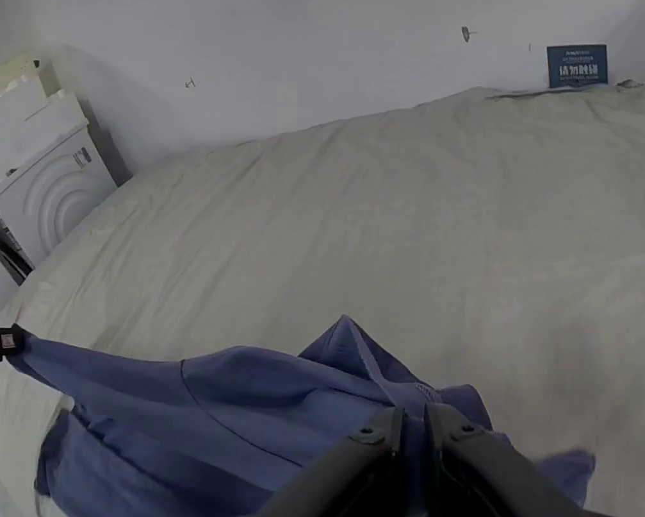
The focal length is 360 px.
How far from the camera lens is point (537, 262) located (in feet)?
1.165

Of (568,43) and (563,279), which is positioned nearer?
(563,279)

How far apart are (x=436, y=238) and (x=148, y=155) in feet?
5.031

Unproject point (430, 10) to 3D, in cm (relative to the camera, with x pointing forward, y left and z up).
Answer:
(81.4, -25.3, 67.9)

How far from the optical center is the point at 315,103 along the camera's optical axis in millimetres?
1127

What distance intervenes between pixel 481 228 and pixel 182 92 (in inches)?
50.57

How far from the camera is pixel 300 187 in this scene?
2.388ft

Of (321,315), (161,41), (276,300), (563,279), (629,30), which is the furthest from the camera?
(161,41)

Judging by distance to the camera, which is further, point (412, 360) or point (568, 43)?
point (568, 43)

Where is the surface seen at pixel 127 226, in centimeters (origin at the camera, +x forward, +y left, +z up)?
(97.1, 56.5, 8.5)

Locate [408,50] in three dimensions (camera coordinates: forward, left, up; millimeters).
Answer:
(911, -215, 593)

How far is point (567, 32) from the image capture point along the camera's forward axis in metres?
0.693

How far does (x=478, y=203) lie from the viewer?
472mm

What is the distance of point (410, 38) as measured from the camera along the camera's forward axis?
2.911 feet

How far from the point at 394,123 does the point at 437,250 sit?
532 mm

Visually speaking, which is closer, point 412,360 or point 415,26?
point 412,360

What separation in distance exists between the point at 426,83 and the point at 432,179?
1.824 feet

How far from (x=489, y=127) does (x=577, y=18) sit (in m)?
0.487

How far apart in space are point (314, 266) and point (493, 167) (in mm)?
325

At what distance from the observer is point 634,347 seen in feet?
0.769

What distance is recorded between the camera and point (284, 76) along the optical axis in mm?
1104

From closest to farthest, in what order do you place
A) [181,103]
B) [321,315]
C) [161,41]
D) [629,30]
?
[321,315]
[629,30]
[161,41]
[181,103]

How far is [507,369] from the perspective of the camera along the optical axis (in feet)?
0.943
